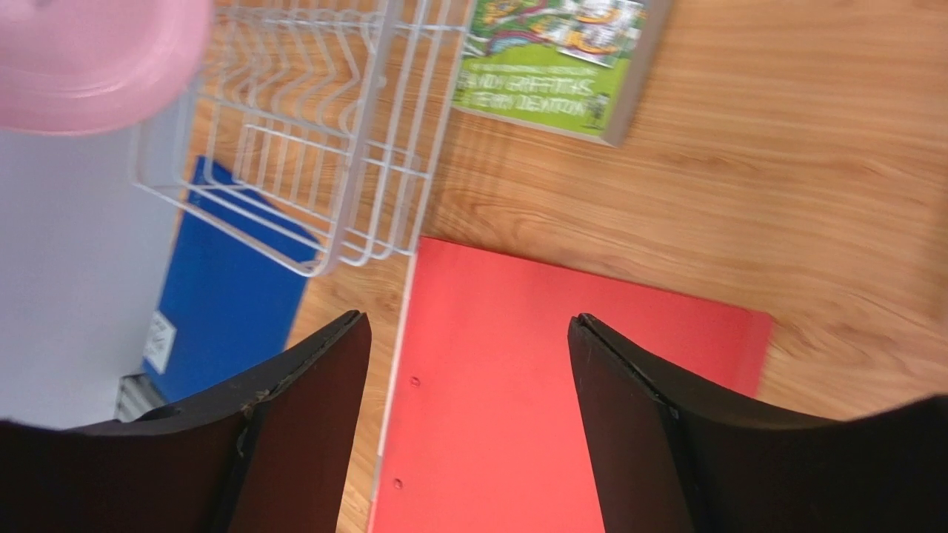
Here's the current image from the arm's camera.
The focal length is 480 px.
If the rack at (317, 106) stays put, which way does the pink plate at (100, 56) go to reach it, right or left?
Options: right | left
right

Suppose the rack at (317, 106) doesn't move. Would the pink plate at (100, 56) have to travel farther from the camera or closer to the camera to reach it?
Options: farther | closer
farther

